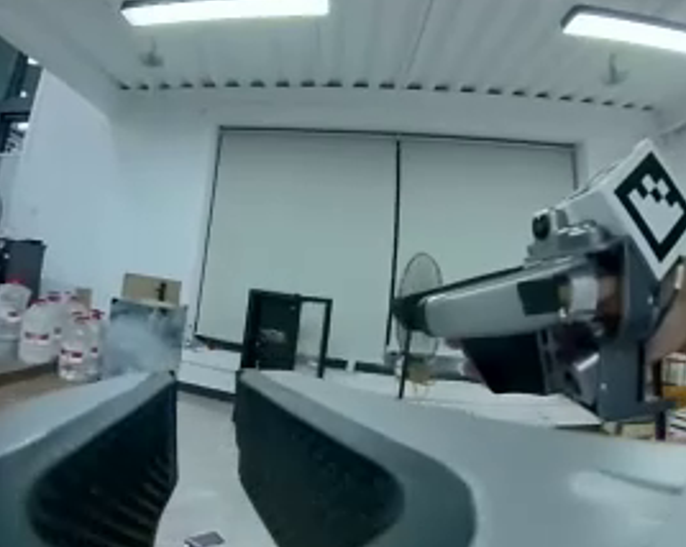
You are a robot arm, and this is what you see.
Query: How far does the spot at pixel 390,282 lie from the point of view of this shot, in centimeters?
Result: 367.8cm
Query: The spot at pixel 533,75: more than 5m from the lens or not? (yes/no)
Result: No
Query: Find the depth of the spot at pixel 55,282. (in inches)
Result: 128.4in
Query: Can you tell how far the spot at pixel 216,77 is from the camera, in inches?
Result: 122.2in
